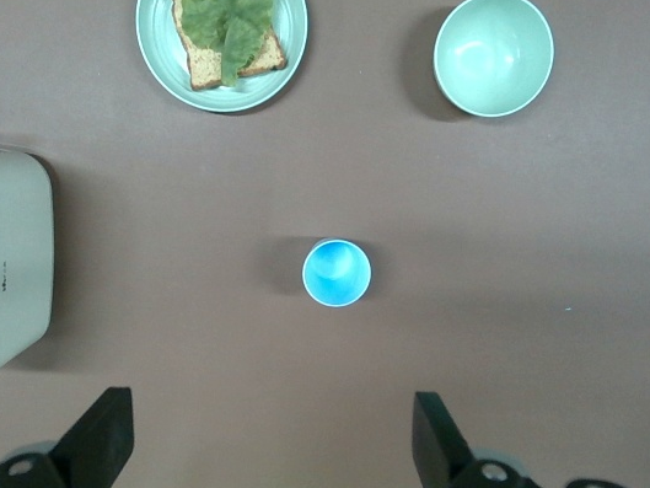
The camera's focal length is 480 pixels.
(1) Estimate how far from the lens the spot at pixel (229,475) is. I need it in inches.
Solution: 26.4 inches.
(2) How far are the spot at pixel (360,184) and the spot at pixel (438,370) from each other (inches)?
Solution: 10.8 inches.
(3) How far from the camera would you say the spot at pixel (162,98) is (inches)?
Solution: 22.6 inches.
